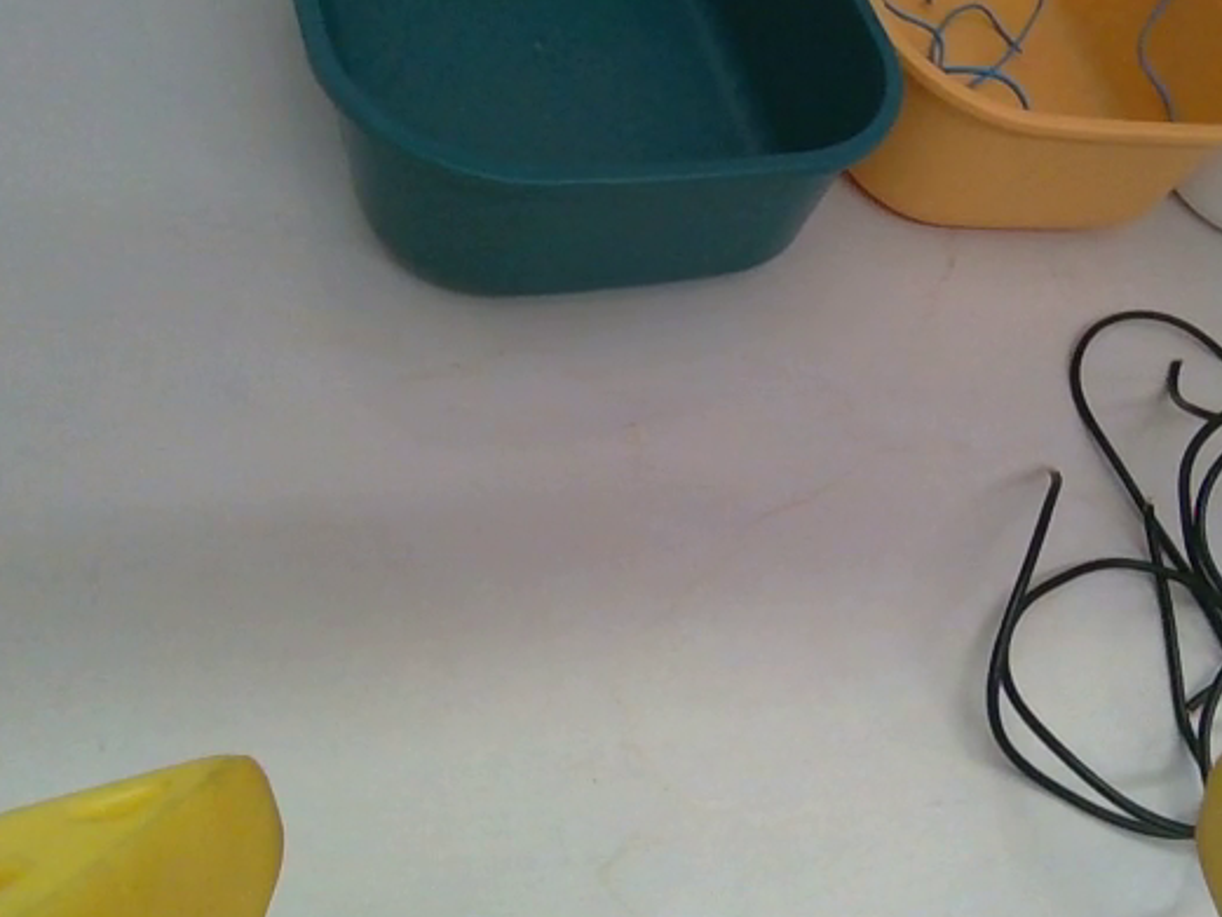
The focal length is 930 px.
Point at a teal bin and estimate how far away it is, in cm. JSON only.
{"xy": [587, 90], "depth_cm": 32.0}
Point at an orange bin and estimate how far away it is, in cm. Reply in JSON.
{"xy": [1091, 153], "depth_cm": 29.8}
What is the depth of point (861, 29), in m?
0.279
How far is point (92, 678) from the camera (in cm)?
19.7
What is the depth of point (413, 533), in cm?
23.3
